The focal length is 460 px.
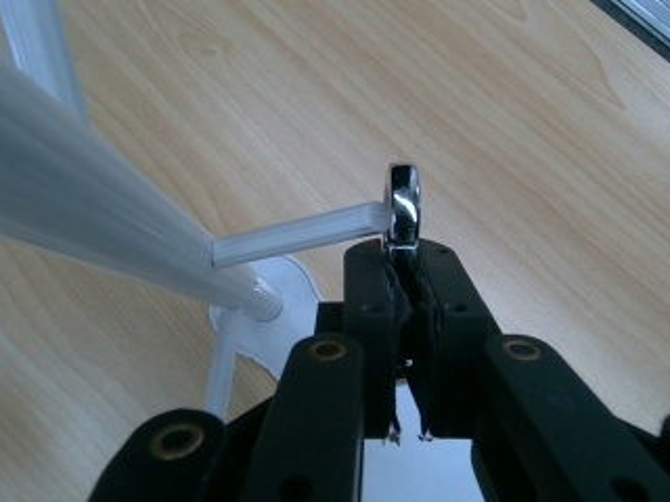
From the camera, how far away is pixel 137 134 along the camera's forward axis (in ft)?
0.937

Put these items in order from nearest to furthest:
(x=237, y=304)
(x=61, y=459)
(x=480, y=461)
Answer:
(x=480, y=461), (x=237, y=304), (x=61, y=459)

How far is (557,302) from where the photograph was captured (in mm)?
251

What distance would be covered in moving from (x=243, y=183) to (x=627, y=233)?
22.8 cm

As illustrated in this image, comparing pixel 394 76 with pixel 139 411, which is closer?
pixel 139 411

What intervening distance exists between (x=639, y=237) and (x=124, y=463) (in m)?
0.288

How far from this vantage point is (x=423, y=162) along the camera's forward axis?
27.3 cm

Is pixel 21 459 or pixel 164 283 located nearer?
pixel 164 283

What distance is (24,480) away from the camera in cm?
24.7

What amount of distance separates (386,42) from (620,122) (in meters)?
0.155

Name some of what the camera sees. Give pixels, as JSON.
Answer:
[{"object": "small shiny metal ring", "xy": [403, 206]}]

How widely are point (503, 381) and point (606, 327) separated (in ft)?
0.738

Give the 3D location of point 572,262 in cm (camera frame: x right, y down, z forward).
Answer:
(13.7, 0.7, 25.5)

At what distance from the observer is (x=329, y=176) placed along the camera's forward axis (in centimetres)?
27.4

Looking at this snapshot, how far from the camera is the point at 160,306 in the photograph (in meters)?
0.262

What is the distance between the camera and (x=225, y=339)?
16.2 cm

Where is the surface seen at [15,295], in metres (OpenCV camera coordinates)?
(-0.182, 0.026, 0.268)

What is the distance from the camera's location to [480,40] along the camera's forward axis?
0.287 metres
